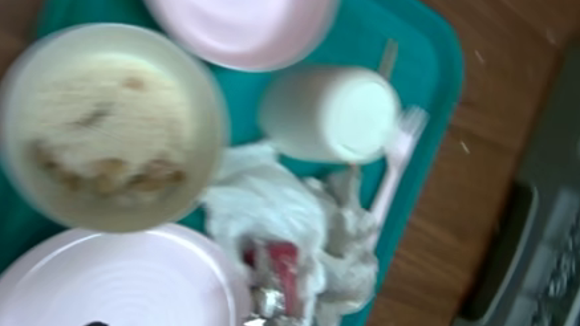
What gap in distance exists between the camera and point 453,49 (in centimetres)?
36.5

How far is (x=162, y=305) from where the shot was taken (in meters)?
0.315

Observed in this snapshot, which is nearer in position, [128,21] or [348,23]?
[128,21]

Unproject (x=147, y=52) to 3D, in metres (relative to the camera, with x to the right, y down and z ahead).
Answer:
(-0.085, -0.066, 0.264)

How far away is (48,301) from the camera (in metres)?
0.284

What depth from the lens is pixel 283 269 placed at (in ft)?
1.020

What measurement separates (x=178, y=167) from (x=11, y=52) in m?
0.118

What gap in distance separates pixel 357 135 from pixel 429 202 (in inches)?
7.13

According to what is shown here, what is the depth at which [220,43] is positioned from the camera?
29.7 centimetres

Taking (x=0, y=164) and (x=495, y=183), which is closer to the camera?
(x=0, y=164)

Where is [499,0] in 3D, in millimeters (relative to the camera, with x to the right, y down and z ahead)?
(192, -149, 402)

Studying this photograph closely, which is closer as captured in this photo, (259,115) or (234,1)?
(234,1)

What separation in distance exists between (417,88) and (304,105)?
15.1 cm

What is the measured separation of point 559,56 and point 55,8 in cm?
45.4

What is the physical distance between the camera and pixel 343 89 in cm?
25.3

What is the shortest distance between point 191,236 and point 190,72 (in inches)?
4.59

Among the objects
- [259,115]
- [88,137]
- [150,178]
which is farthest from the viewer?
[259,115]

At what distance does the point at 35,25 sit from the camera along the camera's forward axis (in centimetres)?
26.4

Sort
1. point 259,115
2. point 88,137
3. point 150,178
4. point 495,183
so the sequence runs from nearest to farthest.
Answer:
point 88,137
point 150,178
point 259,115
point 495,183

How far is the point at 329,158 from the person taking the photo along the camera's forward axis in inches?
10.68

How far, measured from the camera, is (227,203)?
293 mm

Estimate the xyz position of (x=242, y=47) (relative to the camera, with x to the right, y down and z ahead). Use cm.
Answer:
(-3.3, -7.9, 30.2)

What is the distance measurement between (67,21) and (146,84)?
58mm
